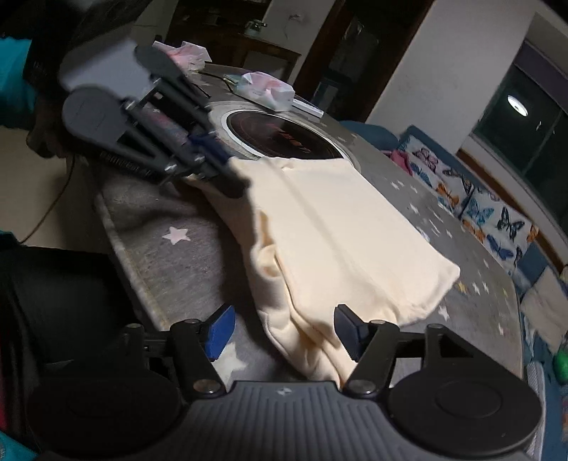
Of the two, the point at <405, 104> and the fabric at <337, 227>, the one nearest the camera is the fabric at <337, 227>.
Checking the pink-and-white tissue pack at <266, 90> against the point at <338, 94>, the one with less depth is the pink-and-white tissue pack at <266, 90>.
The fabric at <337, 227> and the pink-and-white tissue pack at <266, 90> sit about 0.408m from each other.
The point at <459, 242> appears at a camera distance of 0.472m.
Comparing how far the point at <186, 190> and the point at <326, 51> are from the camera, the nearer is the point at <186, 190>.
